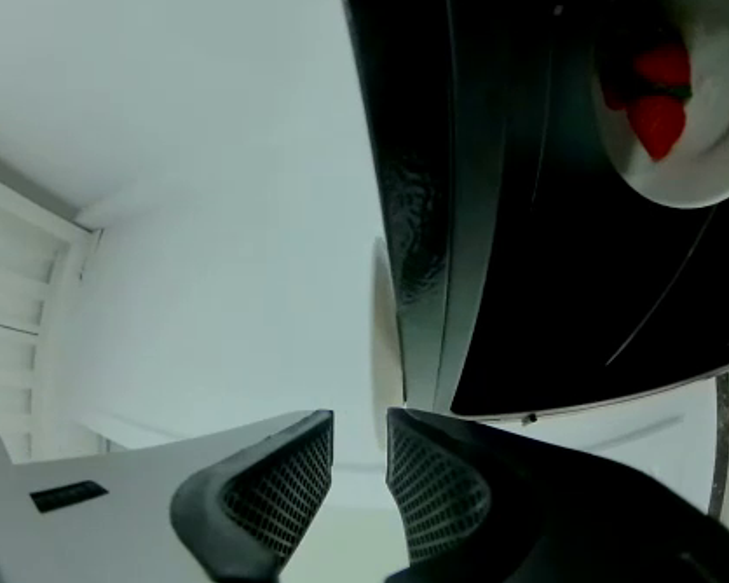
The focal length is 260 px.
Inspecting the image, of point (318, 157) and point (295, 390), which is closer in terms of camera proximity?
point (295, 390)

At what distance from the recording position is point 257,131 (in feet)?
2.350

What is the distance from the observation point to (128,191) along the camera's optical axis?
889mm

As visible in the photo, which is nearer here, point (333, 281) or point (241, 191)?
point (333, 281)

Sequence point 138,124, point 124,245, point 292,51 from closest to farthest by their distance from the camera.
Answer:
point 292,51 → point 138,124 → point 124,245

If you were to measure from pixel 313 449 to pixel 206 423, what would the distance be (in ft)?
2.712

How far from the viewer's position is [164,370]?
0.756 metres

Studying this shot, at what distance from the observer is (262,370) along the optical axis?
2.243 feet

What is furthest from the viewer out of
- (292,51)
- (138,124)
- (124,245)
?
(124,245)

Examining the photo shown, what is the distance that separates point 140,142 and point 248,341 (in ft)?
2.642

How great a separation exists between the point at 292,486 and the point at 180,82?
91.6 cm

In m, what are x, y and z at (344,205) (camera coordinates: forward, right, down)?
(0.739, -0.058, -0.250)

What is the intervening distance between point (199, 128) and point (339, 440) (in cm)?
100.5

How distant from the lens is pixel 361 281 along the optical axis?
0.678m

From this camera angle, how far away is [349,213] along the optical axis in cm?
72.9

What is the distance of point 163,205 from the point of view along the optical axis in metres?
0.950

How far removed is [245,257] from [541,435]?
946 millimetres

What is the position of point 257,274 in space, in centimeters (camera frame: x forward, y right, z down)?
(75.3, -32.1, -4.8)

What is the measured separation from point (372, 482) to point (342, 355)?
324 mm

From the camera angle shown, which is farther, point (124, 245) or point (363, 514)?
point (124, 245)

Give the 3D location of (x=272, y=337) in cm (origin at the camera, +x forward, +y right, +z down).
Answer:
(69.9, -25.2, 12.9)

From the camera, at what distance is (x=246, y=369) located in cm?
69.4

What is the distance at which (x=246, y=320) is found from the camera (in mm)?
728
